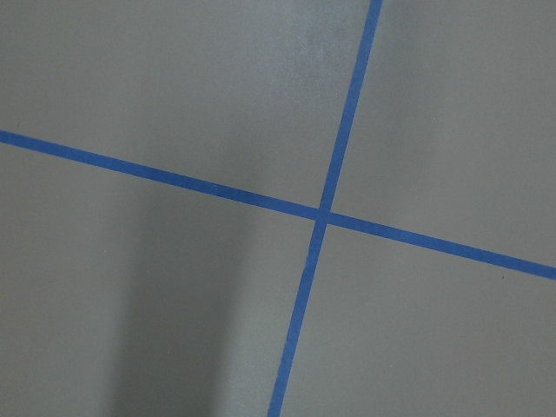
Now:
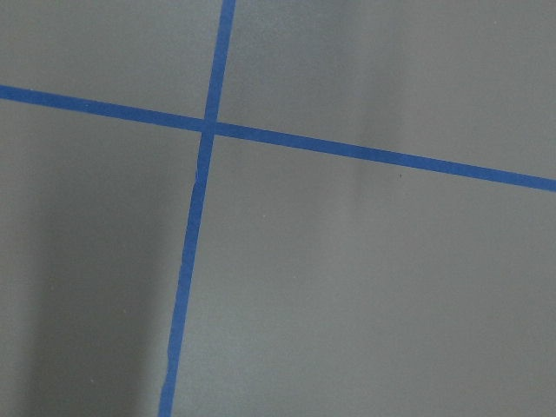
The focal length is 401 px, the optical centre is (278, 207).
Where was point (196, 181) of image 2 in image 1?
[306, 265]
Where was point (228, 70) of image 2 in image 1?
[344, 165]
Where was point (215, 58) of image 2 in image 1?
[333, 153]
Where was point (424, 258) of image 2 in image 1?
[520, 360]
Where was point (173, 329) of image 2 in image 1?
[272, 403]
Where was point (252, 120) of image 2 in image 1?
[363, 212]
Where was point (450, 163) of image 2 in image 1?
[553, 268]
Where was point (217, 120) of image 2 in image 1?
[330, 210]
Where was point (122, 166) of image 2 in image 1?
[241, 246]
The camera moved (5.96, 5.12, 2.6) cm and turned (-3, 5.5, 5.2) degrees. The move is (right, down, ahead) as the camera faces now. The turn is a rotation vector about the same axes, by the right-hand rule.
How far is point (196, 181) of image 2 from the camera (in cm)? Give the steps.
Match in image 1: (306, 265)
Lens distortion: small
Corrected for the turn = (306, 265) rotated by (3, -5.5, -5.2) degrees = (272, 243)
Parallax in x = 272 - 196 = 76 px
Pixels from centre = 272 - 278 = -6 px
Depth = (focal length * move right - pixels from centre * move ahead) / parallax = (401 * 5.96 - (-6) * 2.6) / 76 = (2389.96 - (-15.6)) / 76 = 2405.56 / 76 = 31.7 cm
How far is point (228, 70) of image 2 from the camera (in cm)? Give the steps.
Match in image 1: (344, 165)
Lens distortion: small
Corrected for the turn = (344, 165) rotated by (3, -5.5, -5.2) degrees = (300, 140)
Parallax in x = 300 - 228 = 72 px
Pixels from centre = 300 - 278 = 22 px
Depth = (focal length * move right - pixels from centre * move ahead) / parallax = (401 * 5.96 - 22 * 2.6) / 72 = (2389.96 - 57.2) / 72 = 2332.76 / 72 = 32.4 cm
